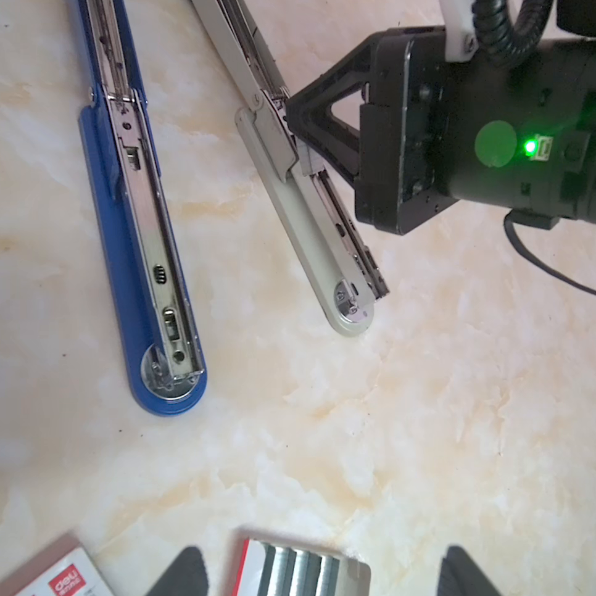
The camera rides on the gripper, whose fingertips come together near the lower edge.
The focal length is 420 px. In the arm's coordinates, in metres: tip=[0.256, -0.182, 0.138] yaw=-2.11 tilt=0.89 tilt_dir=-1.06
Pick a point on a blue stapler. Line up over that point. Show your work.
Blue stapler: at (160, 340)
Going straight down, the gripper lands at: (173, 513)
Gap right in the image ~ -0.019 m
Gap up in the image ~ 0.073 m
Image right, in the arm's axes = (cos(yaw), sin(yaw)) = (cos(-2.11), sin(-2.11)) = (-0.513, -0.858)
Image up, in the arm's axes = (-sin(yaw), cos(yaw)) = (0.858, -0.513)
Move = gap right * image right + gap up * image up = -0.019 * (-0.513, -0.858) + 0.073 * (0.858, -0.513) = (0.072, -0.021) m
New position = tip + move = (0.256, -0.182) + (0.072, -0.021) = (0.328, -0.203) m
Length of the move = sqrt(0.072**2 + (-0.021)**2) = 0.075 m
Lined up before the move (within 0.02 m)? 0.075 >= 0.02, so no
